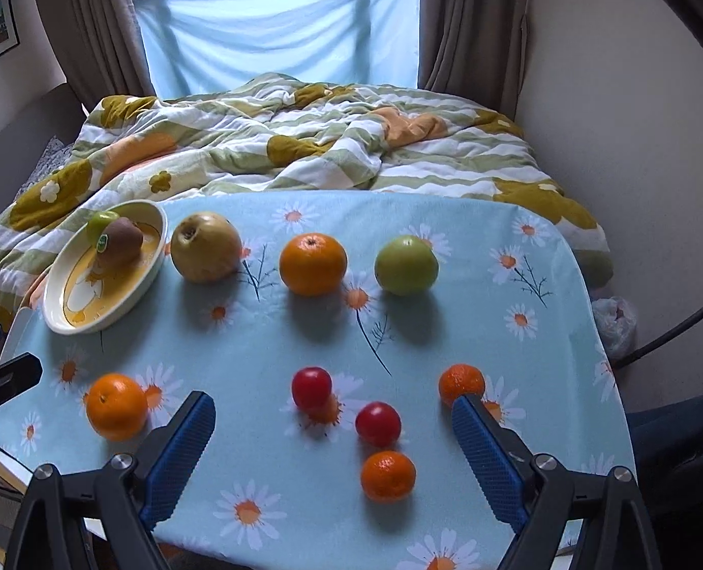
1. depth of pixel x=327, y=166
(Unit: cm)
59.7 centimetres
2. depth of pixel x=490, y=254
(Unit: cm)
32.1 centimetres
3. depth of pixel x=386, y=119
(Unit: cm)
80.3 centimetres
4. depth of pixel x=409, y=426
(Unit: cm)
21.7 centimetres
